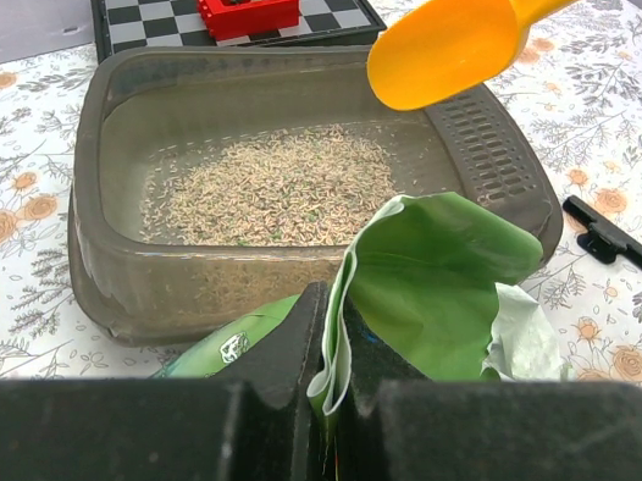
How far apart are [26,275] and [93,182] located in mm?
148

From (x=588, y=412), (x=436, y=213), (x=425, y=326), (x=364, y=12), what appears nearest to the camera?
(x=588, y=412)

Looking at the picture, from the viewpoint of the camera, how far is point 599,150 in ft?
1.634

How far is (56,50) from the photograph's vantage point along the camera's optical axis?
57.1 centimetres

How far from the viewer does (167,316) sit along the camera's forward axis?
0.287 m

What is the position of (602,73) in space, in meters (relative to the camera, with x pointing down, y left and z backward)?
(-0.207, -0.350, -0.580)

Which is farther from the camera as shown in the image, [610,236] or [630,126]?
[630,126]

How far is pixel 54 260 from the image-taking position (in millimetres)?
396

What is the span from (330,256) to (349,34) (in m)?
0.352

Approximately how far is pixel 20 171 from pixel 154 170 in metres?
0.124

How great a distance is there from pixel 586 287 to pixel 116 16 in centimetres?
56.0

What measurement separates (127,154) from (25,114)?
6.12 inches

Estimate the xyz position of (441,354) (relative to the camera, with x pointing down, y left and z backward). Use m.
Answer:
(0.039, -0.041, -0.161)

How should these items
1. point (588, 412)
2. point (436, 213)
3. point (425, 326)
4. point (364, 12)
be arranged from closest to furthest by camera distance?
point (588, 412), point (436, 213), point (425, 326), point (364, 12)

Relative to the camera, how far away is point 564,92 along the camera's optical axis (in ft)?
1.820

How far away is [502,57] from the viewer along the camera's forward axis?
0.275 m

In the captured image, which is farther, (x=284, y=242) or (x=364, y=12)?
(x=364, y=12)

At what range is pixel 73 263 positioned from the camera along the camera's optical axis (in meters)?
0.310

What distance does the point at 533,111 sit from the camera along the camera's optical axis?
531 mm

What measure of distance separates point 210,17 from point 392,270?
1.484ft

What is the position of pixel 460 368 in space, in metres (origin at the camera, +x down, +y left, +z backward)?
(0.044, -0.048, -0.164)

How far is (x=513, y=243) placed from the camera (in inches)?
5.65

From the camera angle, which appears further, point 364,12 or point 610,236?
point 364,12
